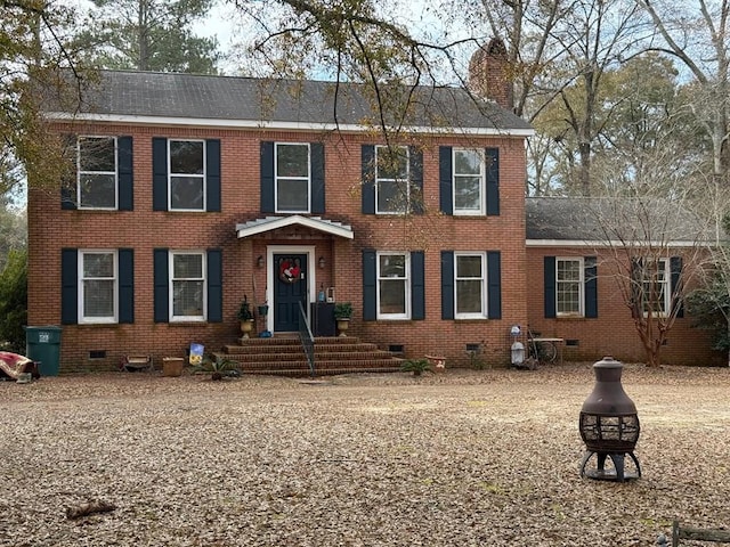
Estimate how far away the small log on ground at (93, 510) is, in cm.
632.8
